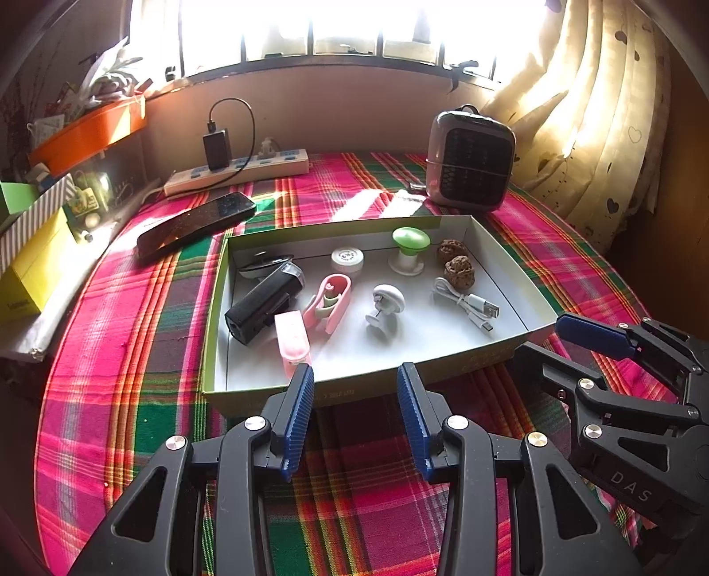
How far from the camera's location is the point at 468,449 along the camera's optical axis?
6.3 centimetres

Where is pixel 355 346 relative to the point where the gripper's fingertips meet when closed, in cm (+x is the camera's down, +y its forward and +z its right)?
(-0.4, 5.7, 0.1)

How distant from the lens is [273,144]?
421 mm

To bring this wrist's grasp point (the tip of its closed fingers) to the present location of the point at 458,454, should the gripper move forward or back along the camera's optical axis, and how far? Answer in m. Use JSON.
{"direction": "back", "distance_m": 0.065}

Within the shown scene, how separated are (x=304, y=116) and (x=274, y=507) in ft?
1.999

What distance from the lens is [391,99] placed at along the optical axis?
18.06 inches

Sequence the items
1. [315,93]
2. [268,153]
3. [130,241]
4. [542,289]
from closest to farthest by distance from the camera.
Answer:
[542,289] < [130,241] < [268,153] < [315,93]

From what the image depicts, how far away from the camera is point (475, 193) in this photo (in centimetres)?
31.7

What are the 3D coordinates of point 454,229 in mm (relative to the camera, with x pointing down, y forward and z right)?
(-74, 265, 105)

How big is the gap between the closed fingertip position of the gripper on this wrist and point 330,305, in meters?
0.077

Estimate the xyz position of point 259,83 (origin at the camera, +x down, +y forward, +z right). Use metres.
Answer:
(-0.439, 0.395, -0.192)

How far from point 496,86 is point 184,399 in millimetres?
785

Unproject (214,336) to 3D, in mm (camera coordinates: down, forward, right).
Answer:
(22, 154, -88)

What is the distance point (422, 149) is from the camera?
54.6 centimetres

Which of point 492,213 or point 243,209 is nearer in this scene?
point 243,209

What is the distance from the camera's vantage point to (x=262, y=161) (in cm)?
39.8

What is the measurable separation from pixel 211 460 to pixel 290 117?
590 millimetres

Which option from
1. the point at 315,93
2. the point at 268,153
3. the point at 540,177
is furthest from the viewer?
the point at 540,177

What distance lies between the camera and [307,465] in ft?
0.433

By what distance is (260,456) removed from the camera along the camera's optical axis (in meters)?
0.069

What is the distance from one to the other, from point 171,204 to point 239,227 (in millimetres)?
191

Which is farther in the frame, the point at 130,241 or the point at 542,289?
the point at 130,241

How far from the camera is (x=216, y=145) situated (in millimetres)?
351

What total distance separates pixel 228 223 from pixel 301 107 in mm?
345

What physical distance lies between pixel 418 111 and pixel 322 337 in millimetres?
551

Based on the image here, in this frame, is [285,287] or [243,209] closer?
[285,287]

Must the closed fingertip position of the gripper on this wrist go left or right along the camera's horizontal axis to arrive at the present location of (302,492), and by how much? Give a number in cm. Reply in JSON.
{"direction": "left", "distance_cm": 2.8}
